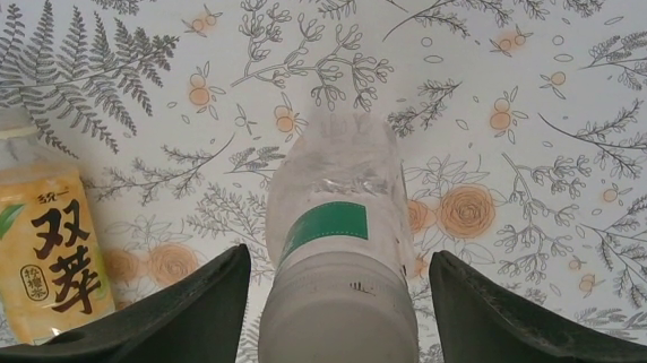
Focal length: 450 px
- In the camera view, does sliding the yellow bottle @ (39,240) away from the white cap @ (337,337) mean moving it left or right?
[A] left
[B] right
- [A]
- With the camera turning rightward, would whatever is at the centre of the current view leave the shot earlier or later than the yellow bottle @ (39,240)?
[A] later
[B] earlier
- [A]
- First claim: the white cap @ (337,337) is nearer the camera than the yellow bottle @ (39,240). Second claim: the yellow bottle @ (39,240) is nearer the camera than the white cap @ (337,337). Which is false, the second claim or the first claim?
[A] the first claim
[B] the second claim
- [B]
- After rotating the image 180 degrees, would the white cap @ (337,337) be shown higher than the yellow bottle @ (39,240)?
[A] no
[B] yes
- [B]
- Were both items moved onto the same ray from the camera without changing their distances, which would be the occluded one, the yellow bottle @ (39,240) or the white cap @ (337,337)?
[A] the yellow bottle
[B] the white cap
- [A]
